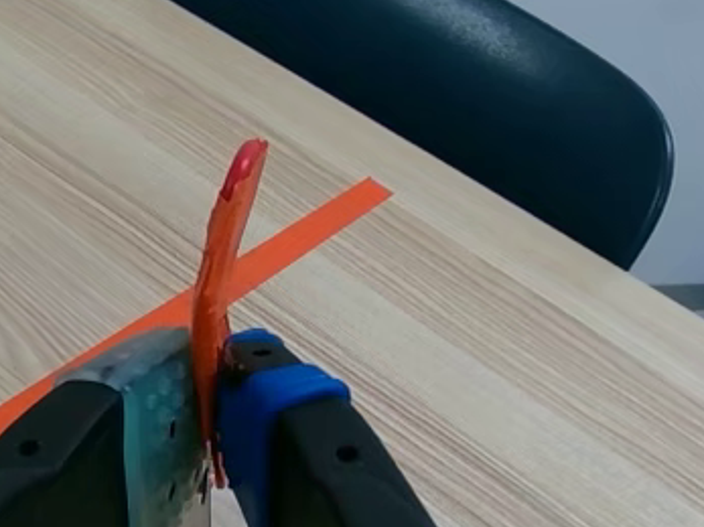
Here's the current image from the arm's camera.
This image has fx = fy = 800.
Work out how far the spot at (31, 1) is from the camera's viewpoint. -> 0.541 m
quick q: the spot at (696, 335) under 0.27 m from the cam? -> No
Depth ordering question: the spot at (636, 505) in front of the spot at (134, 65) relative to the camera? -> Yes
Need depth of the spot at (59, 146) from the camera. -> 0.426 m
Need depth of the spot at (504, 465) from the camera. -> 0.347 m
